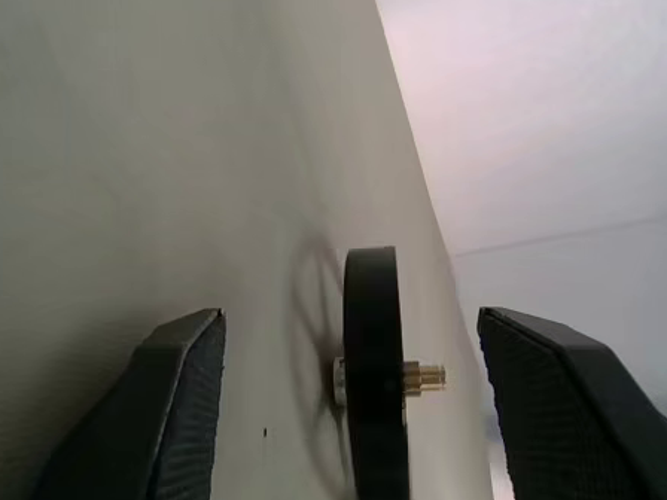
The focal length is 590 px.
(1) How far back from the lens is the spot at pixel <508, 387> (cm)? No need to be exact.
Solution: 9cm
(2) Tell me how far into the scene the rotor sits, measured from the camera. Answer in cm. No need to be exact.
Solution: 15cm
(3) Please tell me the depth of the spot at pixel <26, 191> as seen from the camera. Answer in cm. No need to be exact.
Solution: 7cm
